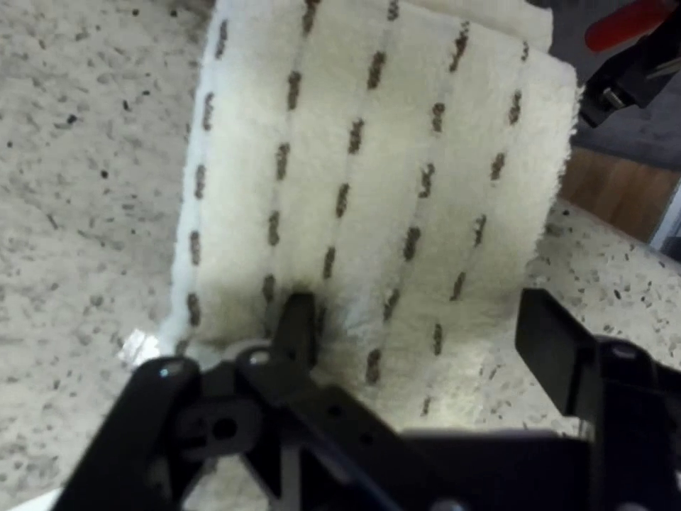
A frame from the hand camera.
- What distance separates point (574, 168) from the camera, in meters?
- 1.129 meters, roughly.
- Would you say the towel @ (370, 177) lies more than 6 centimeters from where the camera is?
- yep
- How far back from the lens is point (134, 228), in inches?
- Roughly 6.5 inches.
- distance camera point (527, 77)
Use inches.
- It's roughly 5.9 inches from the lens.
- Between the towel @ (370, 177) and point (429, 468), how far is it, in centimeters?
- That's roughly 8.8 centimeters.
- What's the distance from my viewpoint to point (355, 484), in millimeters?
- Close to 81 millimeters.
